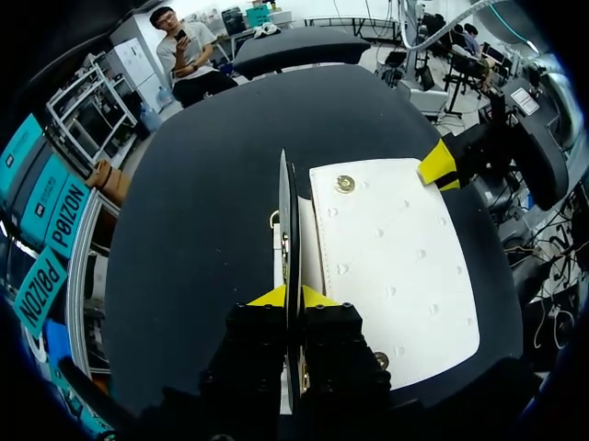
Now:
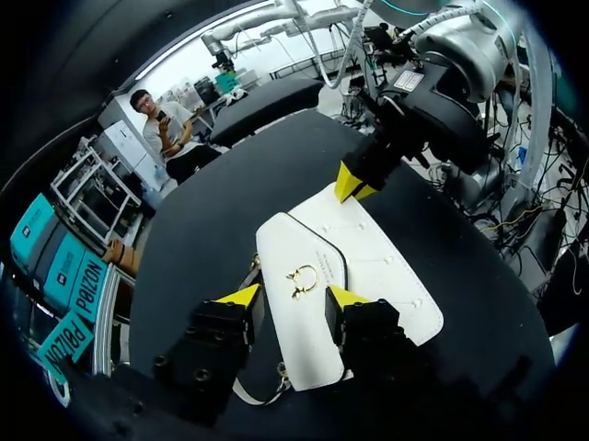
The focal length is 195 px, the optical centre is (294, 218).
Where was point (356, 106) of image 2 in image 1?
[388, 77]
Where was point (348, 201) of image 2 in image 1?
[430, 187]
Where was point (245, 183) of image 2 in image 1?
[279, 119]
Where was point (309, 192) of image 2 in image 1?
[365, 155]
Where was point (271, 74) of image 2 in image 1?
[306, 21]
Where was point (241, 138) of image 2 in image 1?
[264, 72]
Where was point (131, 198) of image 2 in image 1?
[127, 118]
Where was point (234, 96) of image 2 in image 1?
[265, 31]
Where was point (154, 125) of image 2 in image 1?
[171, 42]
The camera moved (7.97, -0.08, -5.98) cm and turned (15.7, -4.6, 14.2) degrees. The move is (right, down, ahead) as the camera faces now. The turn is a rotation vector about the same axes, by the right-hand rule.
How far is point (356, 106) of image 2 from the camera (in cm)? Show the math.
Same point in image 1: (388, 77)
Lens distortion: too large to triangulate
Depth: about 176.7 cm
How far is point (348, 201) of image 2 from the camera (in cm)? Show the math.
Same point in image 1: (430, 187)
Lens distortion: too large to triangulate
Depth: about 20.7 cm
